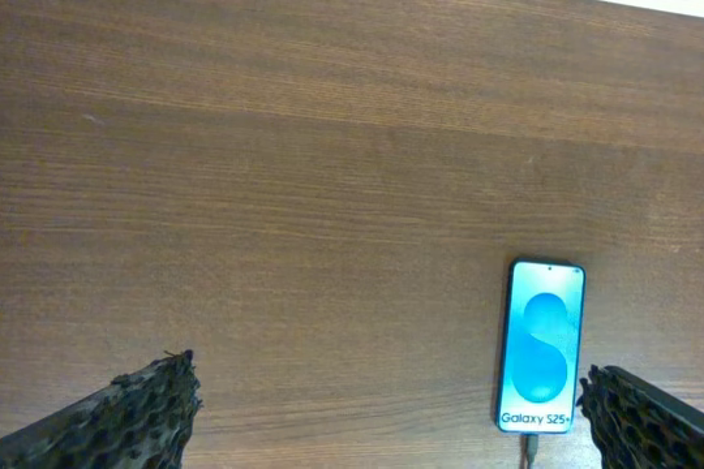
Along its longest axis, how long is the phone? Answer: 6.3 inches
